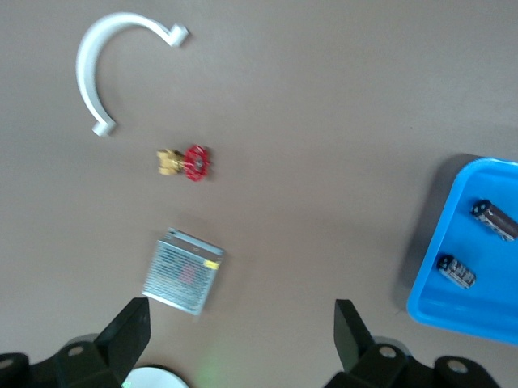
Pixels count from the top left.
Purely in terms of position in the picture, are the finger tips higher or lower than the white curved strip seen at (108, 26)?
The finger tips are lower in the picture.
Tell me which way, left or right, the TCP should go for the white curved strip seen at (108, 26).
Looks like left.
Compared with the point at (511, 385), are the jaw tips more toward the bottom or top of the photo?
The jaw tips are nearer the top of the photo than the point at (511, 385).
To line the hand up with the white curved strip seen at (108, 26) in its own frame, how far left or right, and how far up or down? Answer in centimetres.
It's 19.7 cm left and 27.1 cm up.
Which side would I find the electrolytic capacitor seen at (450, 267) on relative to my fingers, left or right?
That's right.
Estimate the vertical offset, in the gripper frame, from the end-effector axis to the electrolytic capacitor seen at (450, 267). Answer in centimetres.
Go 6.2 cm down.
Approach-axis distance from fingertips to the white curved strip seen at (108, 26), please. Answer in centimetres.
The white curved strip seen at (108, 26): 28.2 cm.
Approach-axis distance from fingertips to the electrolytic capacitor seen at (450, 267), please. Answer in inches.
Approx. 10.9 in.
